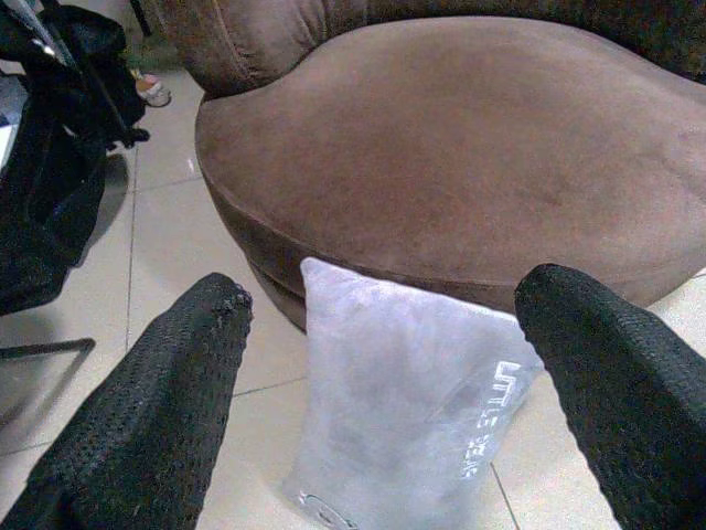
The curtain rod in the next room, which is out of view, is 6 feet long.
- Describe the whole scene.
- Two dark, textured gripper fingers reach in from the bottom corners, with a soft grey cushion between them. Behind it is a wide, rounded brown seat with a plush cover. The floor is pale tile, and some black items and part of a shoe can be seen on the left.
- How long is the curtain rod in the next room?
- 6 feet
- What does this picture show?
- A light grey cushion printed with white lettering sits between two dark gripper fingers, in front of a brown upholstered seat on a tiled floor.
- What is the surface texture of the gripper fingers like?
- They are covered in a dark, mesh-like texture.
- Now find how far the point at 408,410 is from the spot at pixel 491,354. No need to be exact. Answer in a sentence.
- Measured point to point, the spot at pixel 491,354 and the point at 408,410 are 10 centimeters apart.
